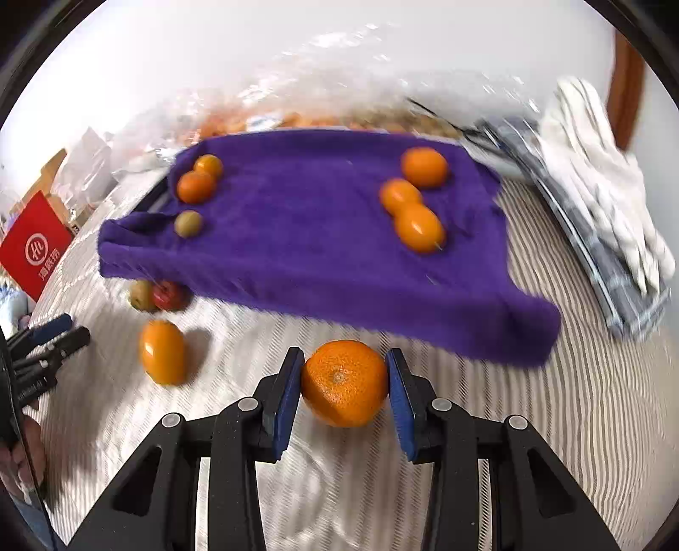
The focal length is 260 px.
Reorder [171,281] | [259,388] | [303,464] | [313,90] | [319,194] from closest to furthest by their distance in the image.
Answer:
[259,388], [303,464], [171,281], [319,194], [313,90]

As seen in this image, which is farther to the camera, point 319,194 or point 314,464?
point 319,194

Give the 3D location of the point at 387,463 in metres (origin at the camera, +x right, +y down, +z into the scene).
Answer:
(0.022, 0.089, 0.110)

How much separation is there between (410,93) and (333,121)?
4.33 inches

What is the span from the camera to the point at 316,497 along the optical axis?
0.10 m

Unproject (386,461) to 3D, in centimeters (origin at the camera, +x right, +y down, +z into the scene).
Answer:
(2.1, 8.8, 11.1)

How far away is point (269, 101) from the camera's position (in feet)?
1.00

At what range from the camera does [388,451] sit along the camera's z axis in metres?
0.11

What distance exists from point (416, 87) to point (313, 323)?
0.31 metres

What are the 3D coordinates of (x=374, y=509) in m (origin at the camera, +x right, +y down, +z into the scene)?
(0.015, 0.110, 0.095)

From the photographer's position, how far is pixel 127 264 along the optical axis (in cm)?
16.8

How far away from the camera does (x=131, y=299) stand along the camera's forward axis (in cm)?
15.0

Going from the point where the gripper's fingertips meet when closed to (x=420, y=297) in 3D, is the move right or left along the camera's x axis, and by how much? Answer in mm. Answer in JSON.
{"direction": "right", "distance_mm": 37}

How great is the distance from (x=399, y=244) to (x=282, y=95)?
310 mm

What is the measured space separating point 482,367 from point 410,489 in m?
0.08

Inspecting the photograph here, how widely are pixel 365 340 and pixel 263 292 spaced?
66 millimetres

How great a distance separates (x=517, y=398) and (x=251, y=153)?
0.35 meters

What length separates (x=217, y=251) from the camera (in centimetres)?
19.1

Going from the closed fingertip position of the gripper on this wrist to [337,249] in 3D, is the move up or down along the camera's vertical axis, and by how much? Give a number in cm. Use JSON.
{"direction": "up", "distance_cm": 6.4}

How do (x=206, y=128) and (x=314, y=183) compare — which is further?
(x=206, y=128)

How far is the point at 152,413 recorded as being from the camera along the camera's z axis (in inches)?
4.79

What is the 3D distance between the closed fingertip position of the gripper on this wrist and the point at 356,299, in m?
0.03

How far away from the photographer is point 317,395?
9.8 centimetres

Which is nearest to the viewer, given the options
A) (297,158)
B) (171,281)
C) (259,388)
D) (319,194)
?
(259,388)

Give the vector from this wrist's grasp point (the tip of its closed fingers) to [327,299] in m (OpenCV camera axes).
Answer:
(-0.010, -0.031, 0.013)

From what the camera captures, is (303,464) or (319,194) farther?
(319,194)

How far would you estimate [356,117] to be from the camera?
0.30 meters
